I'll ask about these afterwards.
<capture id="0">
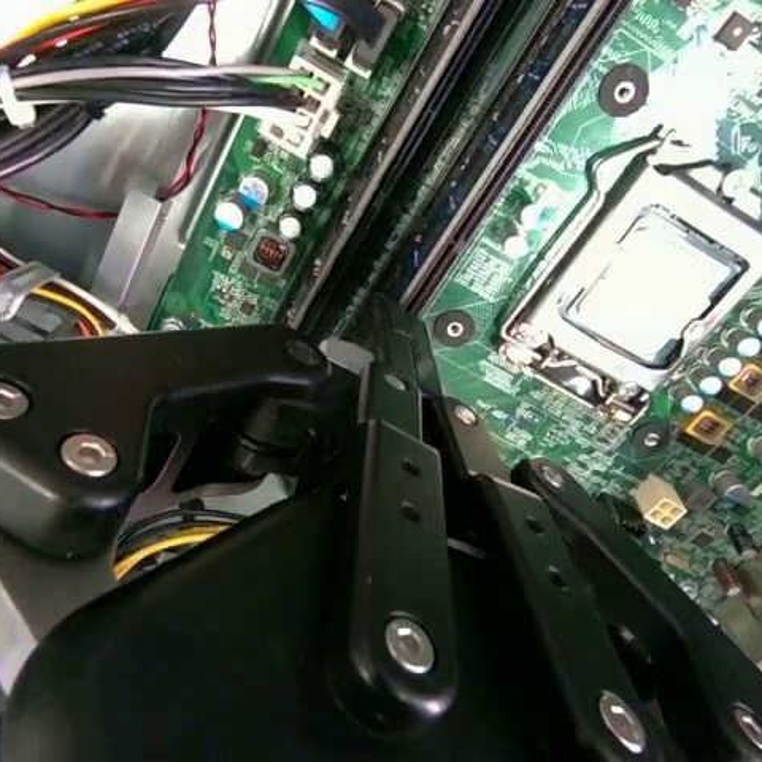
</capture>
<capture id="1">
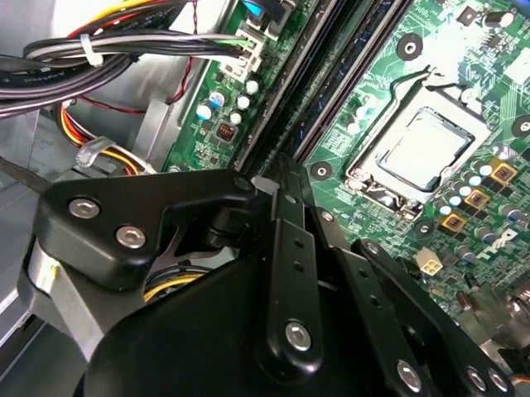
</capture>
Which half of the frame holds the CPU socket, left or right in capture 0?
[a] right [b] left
[a]
